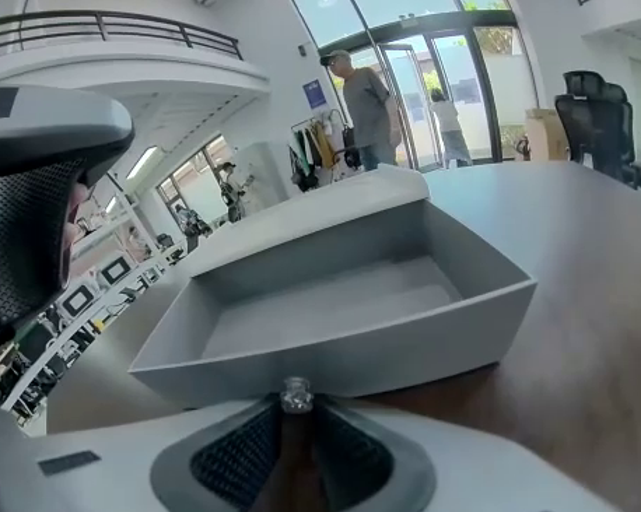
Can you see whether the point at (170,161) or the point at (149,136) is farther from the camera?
The point at (170,161).
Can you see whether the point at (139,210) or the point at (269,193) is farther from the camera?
The point at (139,210).
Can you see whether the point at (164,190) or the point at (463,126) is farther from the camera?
The point at (164,190).
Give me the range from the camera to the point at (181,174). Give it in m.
4.9 meters.
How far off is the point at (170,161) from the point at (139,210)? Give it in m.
2.2 meters.
